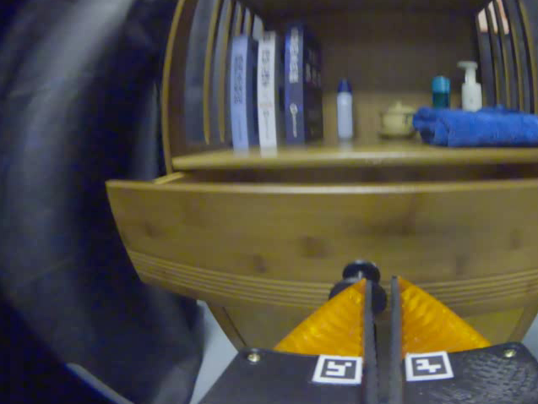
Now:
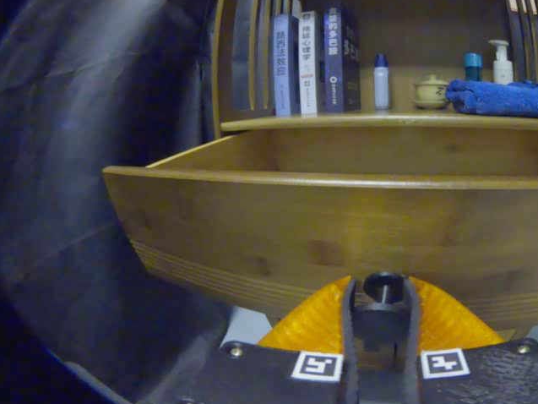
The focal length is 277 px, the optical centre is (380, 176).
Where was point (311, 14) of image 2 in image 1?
[271, 36]
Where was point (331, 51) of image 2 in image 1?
[292, 78]
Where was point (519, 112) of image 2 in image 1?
[493, 143]
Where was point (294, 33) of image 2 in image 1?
[253, 57]
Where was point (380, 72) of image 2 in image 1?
[343, 99]
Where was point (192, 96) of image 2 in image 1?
[150, 122]
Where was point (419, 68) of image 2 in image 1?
[384, 95]
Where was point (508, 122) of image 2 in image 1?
[485, 156]
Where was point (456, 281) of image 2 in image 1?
hidden
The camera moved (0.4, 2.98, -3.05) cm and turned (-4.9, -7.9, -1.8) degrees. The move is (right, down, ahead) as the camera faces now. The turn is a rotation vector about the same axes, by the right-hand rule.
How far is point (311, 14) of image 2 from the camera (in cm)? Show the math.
Same point in image 1: (271, 36)
Lens distortion: too large to triangulate
Depth by eye ≈ 46.2 cm
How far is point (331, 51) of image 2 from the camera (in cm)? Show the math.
Same point in image 1: (292, 78)
Lens distortion: too large to triangulate
Depth by eye ≈ 48.4 cm
